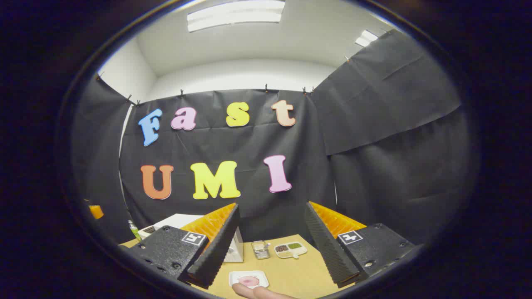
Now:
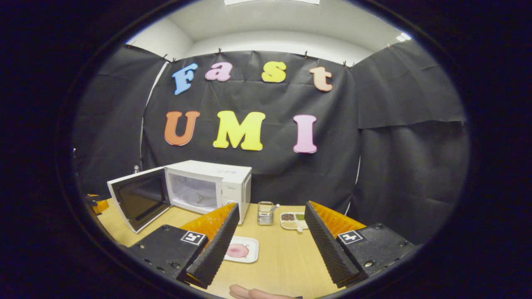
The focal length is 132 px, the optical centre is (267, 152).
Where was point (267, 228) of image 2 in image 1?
[266, 260]
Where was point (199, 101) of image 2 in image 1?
[170, 153]
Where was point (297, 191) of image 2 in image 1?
[283, 225]
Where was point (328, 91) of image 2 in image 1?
[292, 126]
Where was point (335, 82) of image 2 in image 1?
[297, 114]
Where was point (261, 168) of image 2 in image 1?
[244, 212]
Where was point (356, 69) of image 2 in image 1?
[316, 95]
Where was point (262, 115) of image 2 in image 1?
[234, 163]
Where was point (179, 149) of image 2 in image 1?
[162, 203]
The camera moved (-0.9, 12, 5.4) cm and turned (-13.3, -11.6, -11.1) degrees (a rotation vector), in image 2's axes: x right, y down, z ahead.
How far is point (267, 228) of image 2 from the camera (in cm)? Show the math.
Same point in image 1: (266, 260)
Lens distortion: too large to triangulate
Depth by eye ≈ 50.3 cm
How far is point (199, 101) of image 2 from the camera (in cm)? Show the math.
Same point in image 1: (170, 153)
Lens distortion: too large to triangulate
Depth by eye ≈ 81.0 cm
